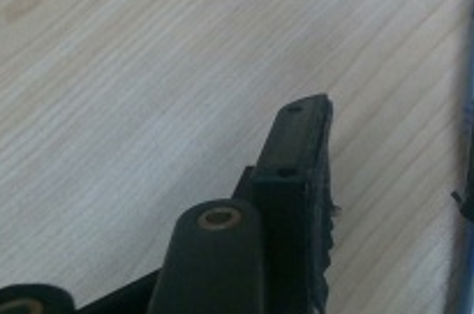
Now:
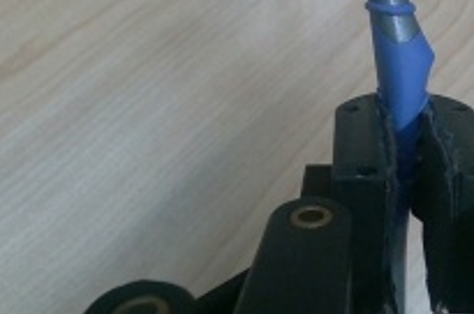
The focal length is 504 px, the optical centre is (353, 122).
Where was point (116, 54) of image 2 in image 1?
out of view
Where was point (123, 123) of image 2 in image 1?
[136, 63]
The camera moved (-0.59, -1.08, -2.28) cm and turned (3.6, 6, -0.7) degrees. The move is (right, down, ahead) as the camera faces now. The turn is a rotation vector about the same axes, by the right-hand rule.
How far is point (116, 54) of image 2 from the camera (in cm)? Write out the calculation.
Same point in image 1: out of view, so can't triangulate
Depth ≈ 19.1 cm
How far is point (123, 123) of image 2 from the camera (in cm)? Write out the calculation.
Same point in image 1: (136, 63)
Lens distortion: small
With the camera's turn undone = (136, 63) rotated by (-3.6, -6, 0.7) degrees = (72, 90)
Shift in x = 72 - 123 = -51 px
Pixels from centre = 72 - 353 = -281 px
Depth = (focal length · move right - pixels from centre · move ahead) / shift = (504 · (-0.59) - (-281) · (-2.28)) / (-51) = (-297.36 - 640.68) / (-51) = -938.04 / (-51) = 18.4 cm
